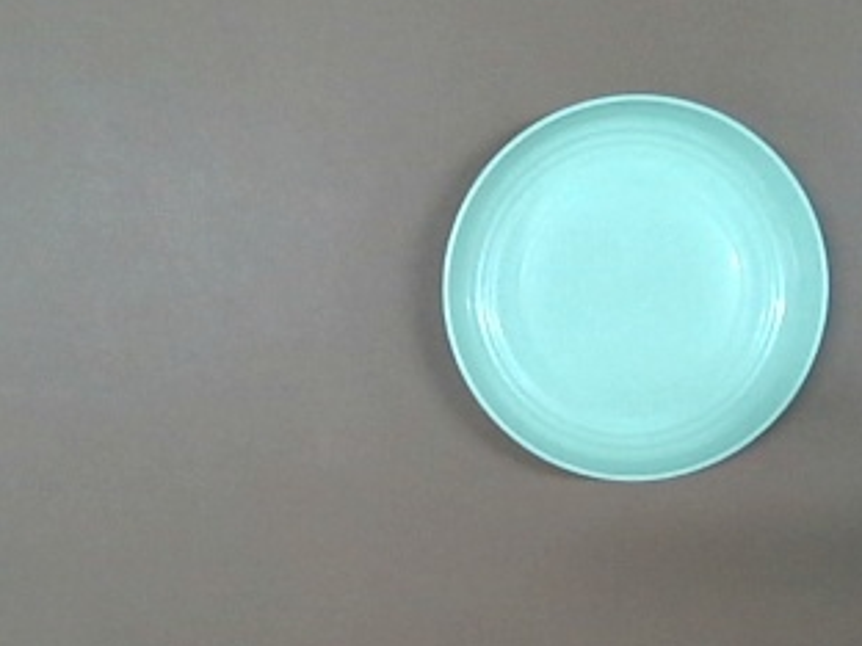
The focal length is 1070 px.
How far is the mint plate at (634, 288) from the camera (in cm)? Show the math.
Actual span ≈ 20.1 cm
Opposite edges: (443, 288), (830, 288)
Apparent span = 830 - 443 = 387 px
Distance = focal length × actual span / apparent span = 1070 × 20.1 / 387 = 55.6 cm
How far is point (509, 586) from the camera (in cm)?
59.8
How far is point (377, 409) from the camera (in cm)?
59.0
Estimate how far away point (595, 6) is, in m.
0.568
